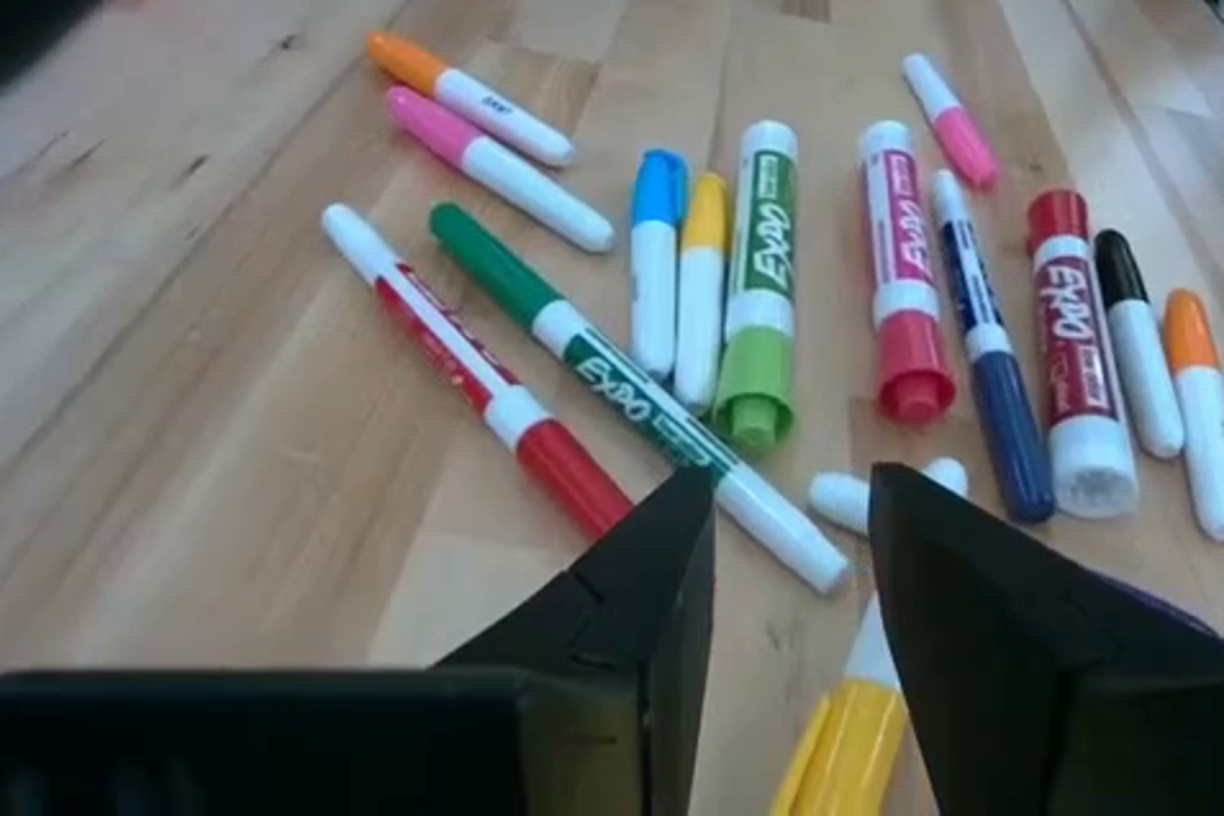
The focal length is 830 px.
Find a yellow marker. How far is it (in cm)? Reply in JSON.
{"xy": [835, 753], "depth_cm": 13.2}
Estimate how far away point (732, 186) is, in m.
0.26
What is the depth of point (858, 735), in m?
0.13
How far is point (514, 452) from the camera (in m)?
0.17
